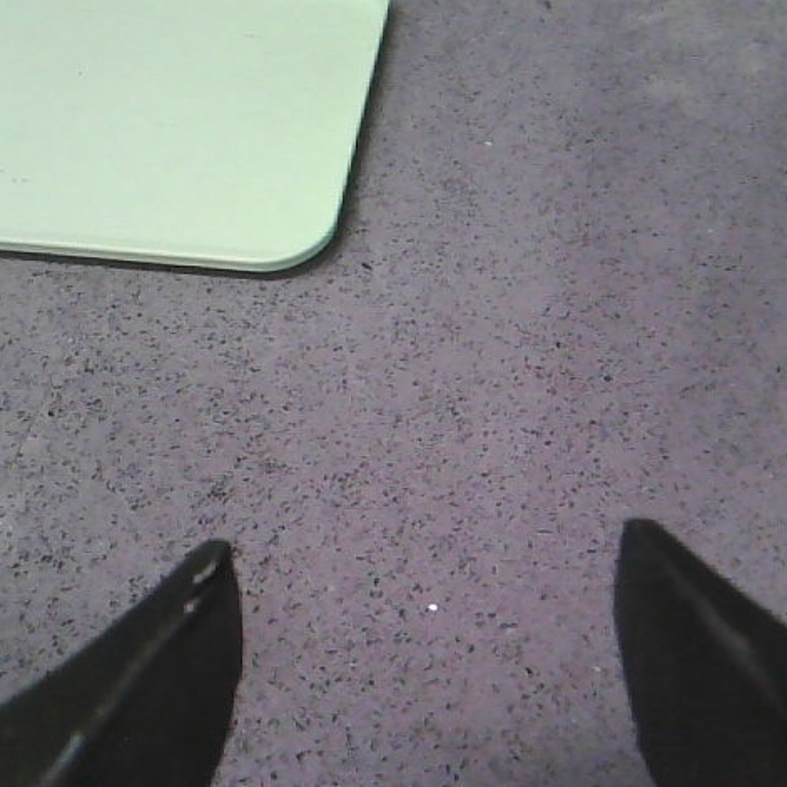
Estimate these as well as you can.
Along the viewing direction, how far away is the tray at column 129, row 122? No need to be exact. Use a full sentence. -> Looking through the camera, the tray is about 45 centimeters away.
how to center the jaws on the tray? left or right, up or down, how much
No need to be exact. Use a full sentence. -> In the wrist camera view, aligning the jaws with the tray takes a move of 16 centimeters to the left and 4 centimeters up.
